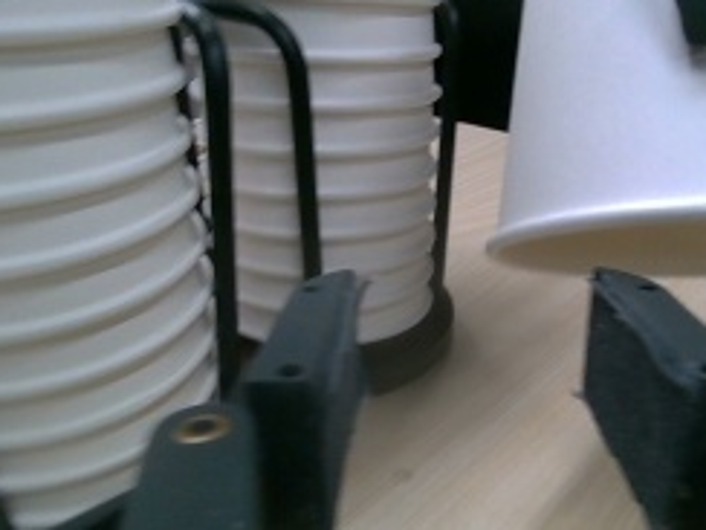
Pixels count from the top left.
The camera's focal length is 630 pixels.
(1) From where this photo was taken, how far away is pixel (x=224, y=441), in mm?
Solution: Pixel (x=224, y=441) sits about 69 mm away.
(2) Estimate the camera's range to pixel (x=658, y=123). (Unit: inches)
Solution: Its depth is about 4.2 in.
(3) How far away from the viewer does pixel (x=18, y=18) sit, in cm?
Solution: Close to 11.8 cm.
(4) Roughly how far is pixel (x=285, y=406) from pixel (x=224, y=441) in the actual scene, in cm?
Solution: Straight line: 0.9 cm.
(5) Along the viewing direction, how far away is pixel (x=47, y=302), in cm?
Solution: Looks like 13.9 cm.
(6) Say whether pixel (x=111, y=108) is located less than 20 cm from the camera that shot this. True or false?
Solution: true
